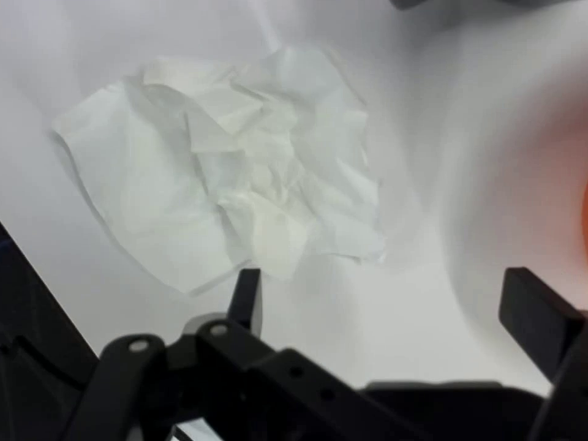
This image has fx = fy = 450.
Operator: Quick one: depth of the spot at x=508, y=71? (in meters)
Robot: 0.223 metres
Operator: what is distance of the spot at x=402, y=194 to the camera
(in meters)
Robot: 0.249 metres
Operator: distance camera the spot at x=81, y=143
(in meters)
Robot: 0.227 metres
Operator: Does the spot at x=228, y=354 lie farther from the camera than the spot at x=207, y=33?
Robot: no
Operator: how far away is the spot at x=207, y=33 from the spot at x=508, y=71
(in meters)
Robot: 0.150 metres
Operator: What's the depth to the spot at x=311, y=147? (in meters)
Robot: 0.235 metres
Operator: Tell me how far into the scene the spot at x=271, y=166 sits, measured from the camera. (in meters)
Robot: 0.238 metres
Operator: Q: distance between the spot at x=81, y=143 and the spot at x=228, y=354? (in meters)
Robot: 0.168 metres
